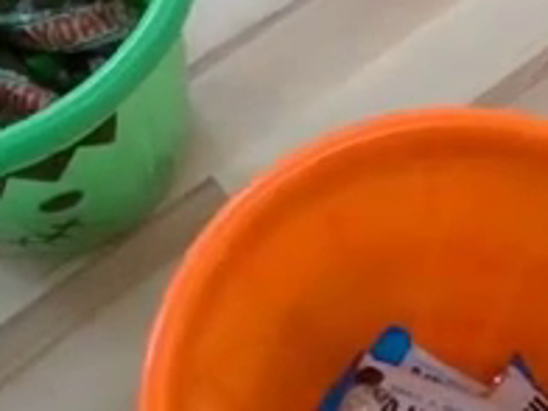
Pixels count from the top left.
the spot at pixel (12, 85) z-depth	15.5 inches
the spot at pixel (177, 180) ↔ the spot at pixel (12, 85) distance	2.9 inches
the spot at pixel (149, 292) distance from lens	15.2 inches
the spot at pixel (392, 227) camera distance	11.1 inches
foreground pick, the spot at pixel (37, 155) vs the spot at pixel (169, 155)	The spot at pixel (37, 155)
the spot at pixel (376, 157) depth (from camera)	10.0 inches
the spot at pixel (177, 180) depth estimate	16.1 inches
